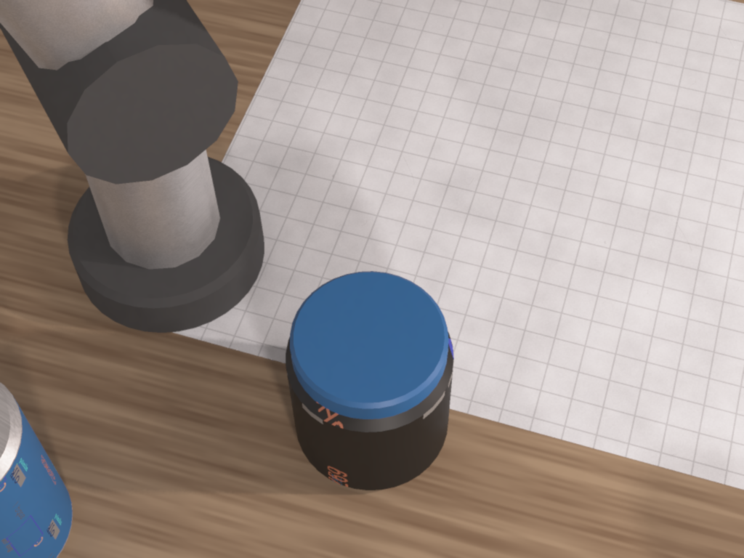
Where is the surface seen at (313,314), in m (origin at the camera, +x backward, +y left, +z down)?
(-0.578, 0.029, 0.018)

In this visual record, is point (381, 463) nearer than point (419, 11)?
Yes

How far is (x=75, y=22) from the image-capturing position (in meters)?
0.501

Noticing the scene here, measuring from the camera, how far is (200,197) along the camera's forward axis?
0.641 metres

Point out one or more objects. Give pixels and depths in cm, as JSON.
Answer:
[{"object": "jar", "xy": [370, 379], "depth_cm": 55.9}]

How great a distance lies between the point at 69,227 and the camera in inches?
27.12

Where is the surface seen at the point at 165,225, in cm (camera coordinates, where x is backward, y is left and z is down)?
(-63.6, 11.1, -2.9)

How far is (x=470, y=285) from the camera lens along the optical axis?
701 millimetres

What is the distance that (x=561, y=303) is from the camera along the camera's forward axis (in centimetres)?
69.3

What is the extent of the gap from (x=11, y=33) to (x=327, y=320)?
0.640 feet

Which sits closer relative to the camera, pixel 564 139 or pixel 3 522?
pixel 3 522

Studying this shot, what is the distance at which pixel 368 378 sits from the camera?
22.00 inches

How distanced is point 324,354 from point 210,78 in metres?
0.140

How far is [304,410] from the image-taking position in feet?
1.901

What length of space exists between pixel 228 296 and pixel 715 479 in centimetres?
28.6

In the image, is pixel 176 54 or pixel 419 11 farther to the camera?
pixel 419 11

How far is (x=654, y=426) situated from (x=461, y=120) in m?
0.241

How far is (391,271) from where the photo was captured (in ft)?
2.321
